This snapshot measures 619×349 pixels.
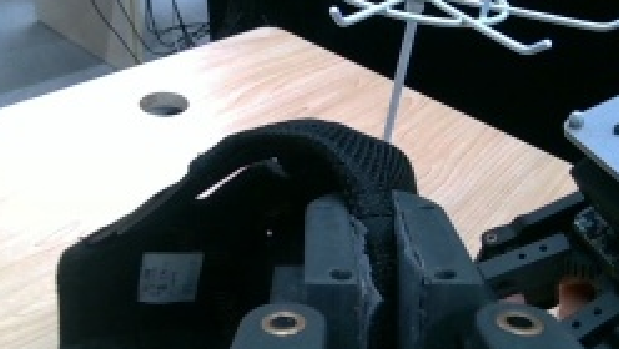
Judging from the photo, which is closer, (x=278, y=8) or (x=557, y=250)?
(x=557, y=250)

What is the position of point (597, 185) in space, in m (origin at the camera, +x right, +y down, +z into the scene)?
(0.112, 0.004, 0.208)

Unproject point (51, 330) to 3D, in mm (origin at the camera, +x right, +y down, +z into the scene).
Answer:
(-159, 96, 329)

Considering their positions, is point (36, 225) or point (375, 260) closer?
point (375, 260)

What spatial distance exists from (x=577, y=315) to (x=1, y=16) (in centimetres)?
227.0

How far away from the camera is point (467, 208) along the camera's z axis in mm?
479

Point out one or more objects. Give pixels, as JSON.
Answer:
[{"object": "black strap", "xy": [335, 150]}]

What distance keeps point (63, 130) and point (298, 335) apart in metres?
0.490

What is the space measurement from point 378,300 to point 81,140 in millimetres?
459

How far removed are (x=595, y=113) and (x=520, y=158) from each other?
365mm

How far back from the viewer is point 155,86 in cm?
58.9

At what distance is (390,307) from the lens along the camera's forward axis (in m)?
0.092

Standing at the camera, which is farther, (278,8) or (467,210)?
(278,8)

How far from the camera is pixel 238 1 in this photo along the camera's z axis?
1555mm

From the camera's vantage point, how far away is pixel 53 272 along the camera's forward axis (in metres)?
0.366

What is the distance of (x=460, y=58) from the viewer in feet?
4.114

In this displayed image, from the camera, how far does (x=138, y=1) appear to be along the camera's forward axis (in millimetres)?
1679

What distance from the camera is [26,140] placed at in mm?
481
